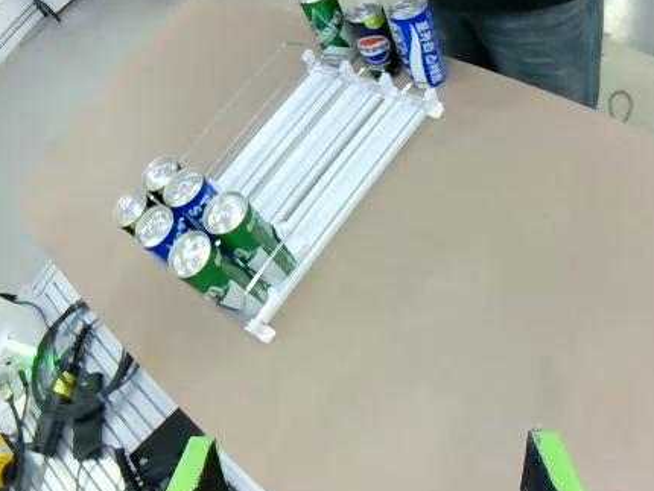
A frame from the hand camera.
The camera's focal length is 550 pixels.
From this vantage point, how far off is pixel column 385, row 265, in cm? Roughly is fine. ~63cm
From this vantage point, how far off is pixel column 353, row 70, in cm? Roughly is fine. ~78cm
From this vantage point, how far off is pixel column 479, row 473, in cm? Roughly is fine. ~49cm
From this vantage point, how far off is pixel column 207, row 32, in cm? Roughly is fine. ~100cm
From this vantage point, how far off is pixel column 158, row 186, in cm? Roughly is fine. ~65cm
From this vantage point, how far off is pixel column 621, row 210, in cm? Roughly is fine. ~56cm
